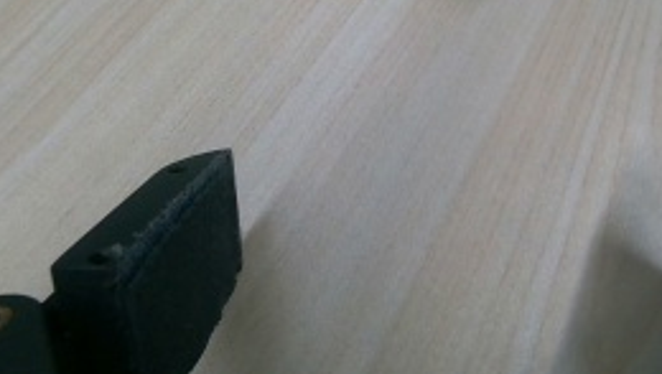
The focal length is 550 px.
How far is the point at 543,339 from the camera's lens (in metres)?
0.097

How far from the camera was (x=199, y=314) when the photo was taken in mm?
80

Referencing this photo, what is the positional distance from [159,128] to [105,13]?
3.6 centimetres

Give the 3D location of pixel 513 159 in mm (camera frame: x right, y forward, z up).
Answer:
(38, 111, 6)

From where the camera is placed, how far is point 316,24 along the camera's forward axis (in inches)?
5.10

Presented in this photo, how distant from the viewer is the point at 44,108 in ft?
0.417

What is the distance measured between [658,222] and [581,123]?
26 mm

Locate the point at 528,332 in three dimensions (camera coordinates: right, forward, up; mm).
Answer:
(36, 98, -26)

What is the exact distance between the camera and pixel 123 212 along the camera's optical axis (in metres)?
0.073

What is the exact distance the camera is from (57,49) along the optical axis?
5.25 inches

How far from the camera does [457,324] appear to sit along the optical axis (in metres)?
0.100

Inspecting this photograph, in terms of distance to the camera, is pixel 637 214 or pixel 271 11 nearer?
pixel 637 214

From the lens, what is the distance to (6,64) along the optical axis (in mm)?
133

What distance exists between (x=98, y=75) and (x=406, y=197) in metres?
0.074

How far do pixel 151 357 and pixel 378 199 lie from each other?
5.5cm

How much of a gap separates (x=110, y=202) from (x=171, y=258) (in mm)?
51

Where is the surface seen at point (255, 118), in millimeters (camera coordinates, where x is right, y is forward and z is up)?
(-16, 121, 15)

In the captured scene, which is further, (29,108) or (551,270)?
(29,108)

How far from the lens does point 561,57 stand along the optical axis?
0.120 m

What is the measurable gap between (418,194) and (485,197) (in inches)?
0.52
